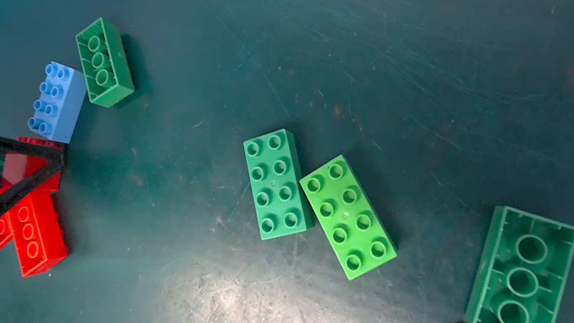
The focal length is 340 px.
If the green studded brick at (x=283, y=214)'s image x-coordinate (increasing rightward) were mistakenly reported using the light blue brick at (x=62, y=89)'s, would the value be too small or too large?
Too small.
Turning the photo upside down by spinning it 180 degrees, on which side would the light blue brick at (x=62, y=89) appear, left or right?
Right.
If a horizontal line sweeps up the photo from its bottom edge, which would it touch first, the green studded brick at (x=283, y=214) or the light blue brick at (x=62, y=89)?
The green studded brick.
